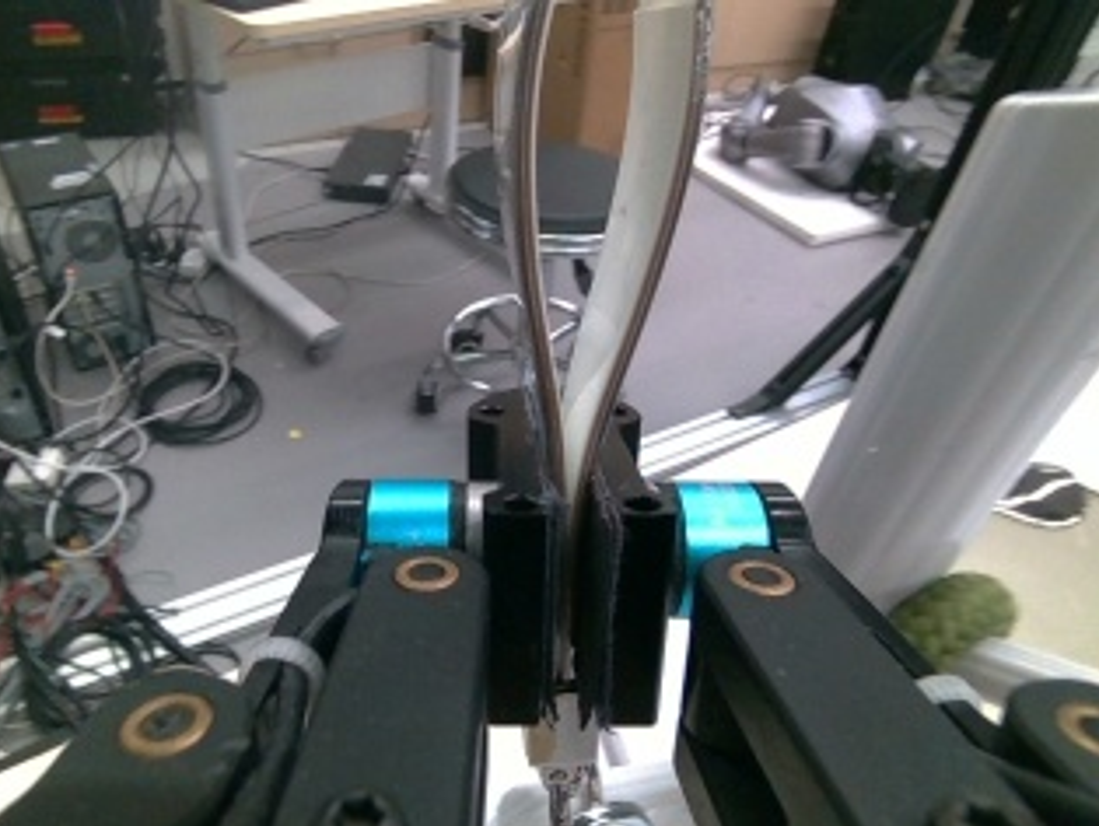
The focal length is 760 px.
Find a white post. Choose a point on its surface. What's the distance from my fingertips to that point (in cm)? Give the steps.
Where the fingertips would meet: at (537, 470), depth ≈ 11.4 cm
White post: at (1009, 334), depth ≈ 7.5 cm
Forward = object depth − fingertip depth = 7.5 − 11.4 = -3.9 cm
Right of the fingertips ≈ 4.3 cm
Down from the fingertips ≈ -1.6 cm
Straight-line distance = √(forward² + right² + down²) = √((-3.9)² + 4.3² + (-1.6)²) = 6.0 cm
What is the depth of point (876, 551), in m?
0.09
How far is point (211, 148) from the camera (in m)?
1.49
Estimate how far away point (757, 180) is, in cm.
226.0
